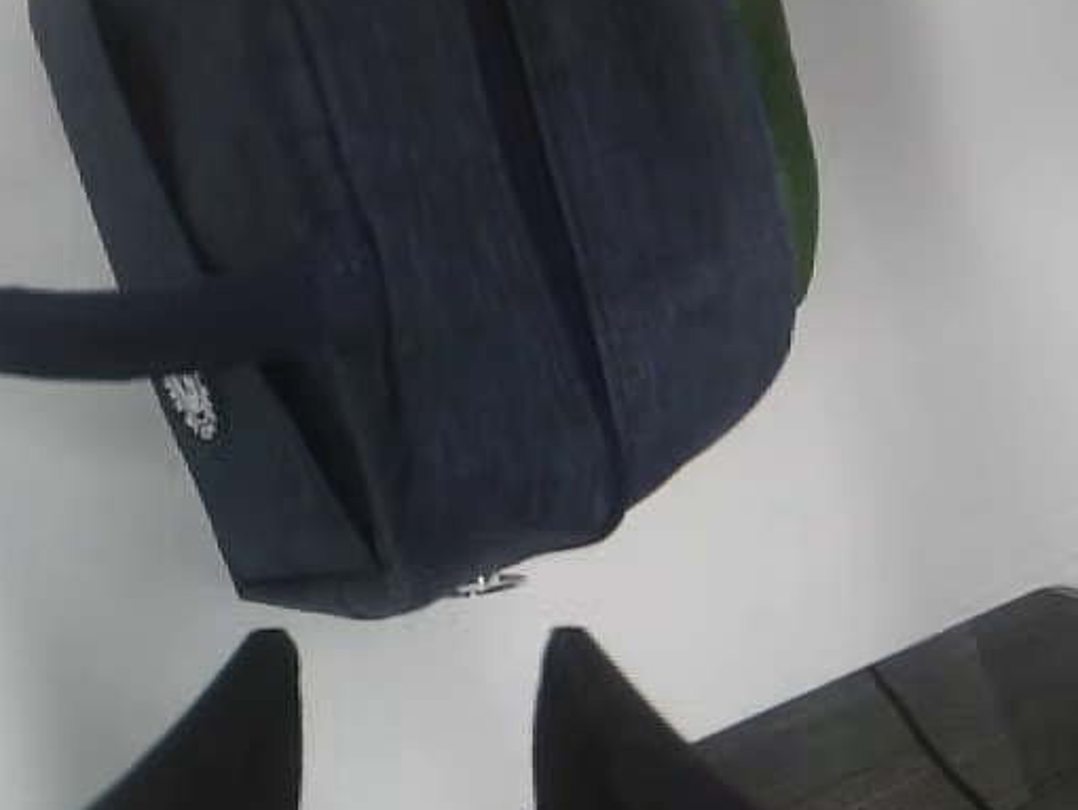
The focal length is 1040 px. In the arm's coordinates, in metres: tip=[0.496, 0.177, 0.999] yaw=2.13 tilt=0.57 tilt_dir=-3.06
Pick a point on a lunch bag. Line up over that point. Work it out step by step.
Lunch bag: at (423, 252)
Where the gripper would land: (203, 620)
Error right in the picture ≈ 0.018 m
Error up in the picture ≈ 0.076 m
Picture right, in the arm's axes = (cos(yaw), sin(yaw)) = (cos(2.13), sin(2.13)) = (-0.531, 0.848)
Picture up, in the arm's axes = (-sin(yaw), cos(yaw)) = (-0.848, -0.531)
Move = error right × picture right + error up × picture up = 0.018 × (-0.531, 0.848) + 0.076 × (-0.848, -0.531) = (-0.074, -0.025) m
Target = tip + move = (0.496, 0.177) + (-0.074, -0.025) = (0.422, 0.152) m
Distance to move = √((-0.074)² + (-0.025)²) = 0.078 m
Lined up before the move (within 0.02 m)? 0.078 ≥ 0.02, so no
